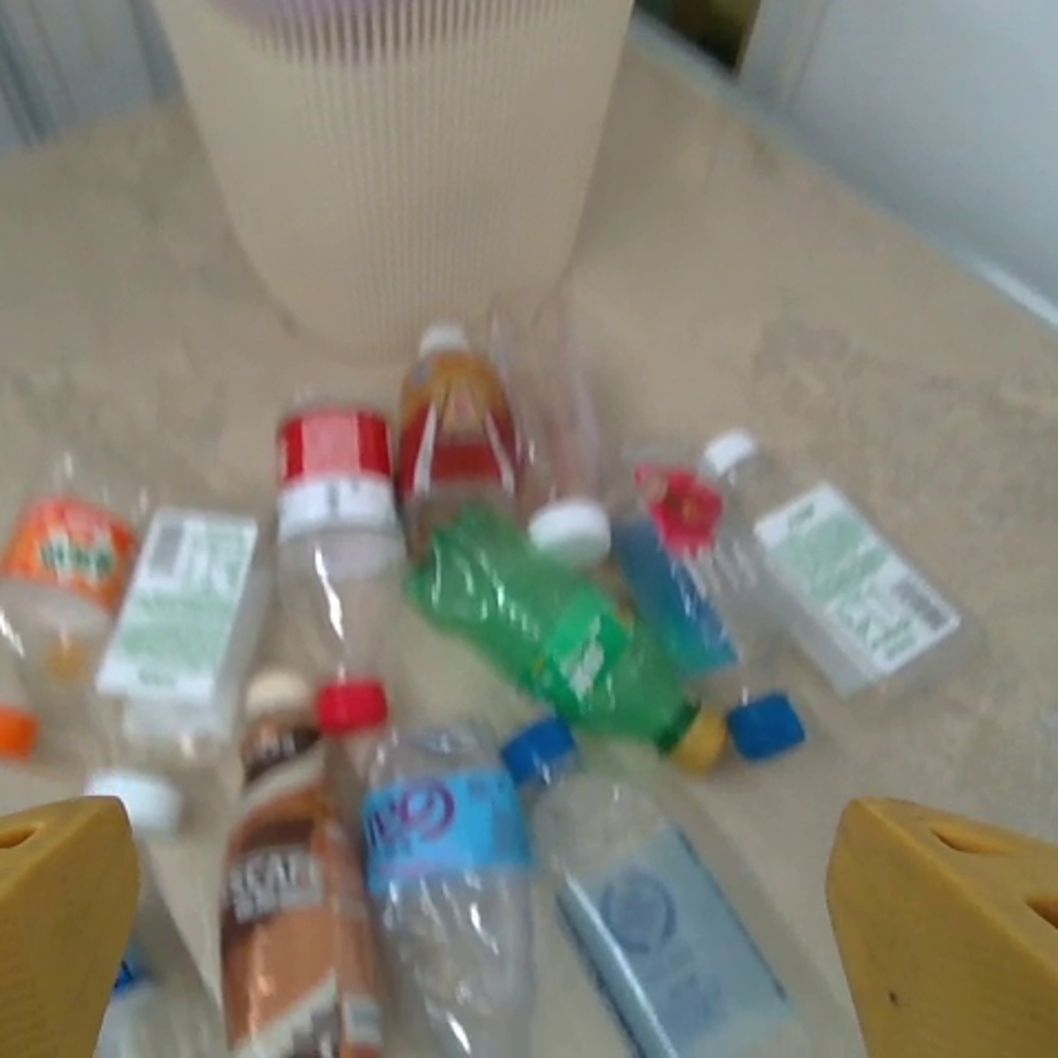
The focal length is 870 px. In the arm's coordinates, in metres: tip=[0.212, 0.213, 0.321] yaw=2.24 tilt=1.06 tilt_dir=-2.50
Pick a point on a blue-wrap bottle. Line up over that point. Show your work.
Blue-wrap bottle: pixel (435, 851)
Spot straight below the gripper: (447, 1027)
Offset right in the picture ~ -0.007 m
Offset up in the picture ~ 0.058 m
Picture right, in the arm's axes = (cos(yaw), sin(yaw)) = (cos(2.24), sin(2.24)) = (-0.620, 0.784)
Picture up, in the arm's axes = (-sin(yaw), cos(yaw)) = (-0.784, -0.620)
Move = offset right * picture right + offset up * picture up = -0.007 * (-0.620, 0.784) + 0.058 * (-0.784, -0.620) = (-0.041, -0.041) m
Goal = tip + move = (0.212, 0.213) + (-0.041, -0.041) = (0.171, 0.172) m
Distance to move = sqrt((-0.041)**2 + (-0.041)**2) = 0.058 m
Lined up to begin with (within 0.02 m)? 0.058 >= 0.02, so no
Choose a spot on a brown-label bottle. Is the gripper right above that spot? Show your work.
Brown-label bottle: pixel (287, 882)
Spot straight below the gripper: (447, 1027)
Offset right in the picture ~ -0.061 m
Offset up in the picture ~ 0.045 m
Picture right, in the arm's axes = (cos(yaw), sin(yaw)) = (cos(2.24), sin(2.24)) = (-0.620, 0.784)
Picture up, in the arm's axes = (-sin(yaw), cos(yaw)) = (-0.784, -0.620)
Move = offset right * picture right + offset up * picture up = -0.061 * (-0.620, 0.784) + 0.045 * (-0.784, -0.620) = (0.003, -0.076) m
Goal = tip + move = (0.212, 0.213) + (0.003, -0.076) = (0.215, 0.137) m
Distance to move = sqrt(0.003**2 + (-0.076)**2) = 0.076 m
Lined up (within 0.02 m)? 0.076 >= 0.02, so no
